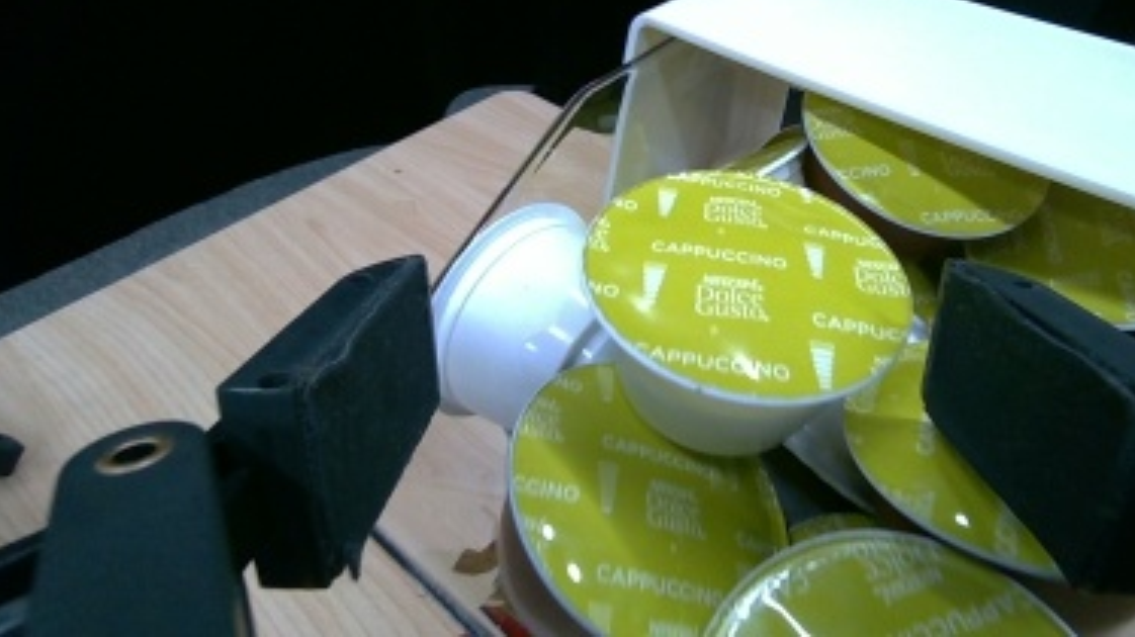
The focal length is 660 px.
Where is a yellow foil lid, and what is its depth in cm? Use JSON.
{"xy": [939, 189], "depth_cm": 13.0}
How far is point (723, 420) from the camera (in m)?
0.096
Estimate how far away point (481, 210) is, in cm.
48.0
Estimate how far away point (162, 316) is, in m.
0.400
